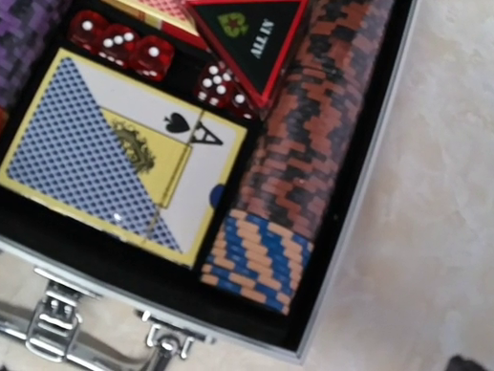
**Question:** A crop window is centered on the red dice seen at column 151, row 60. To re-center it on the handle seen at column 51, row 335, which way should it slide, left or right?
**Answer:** Left

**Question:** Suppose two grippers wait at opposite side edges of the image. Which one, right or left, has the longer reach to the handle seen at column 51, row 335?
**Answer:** Right

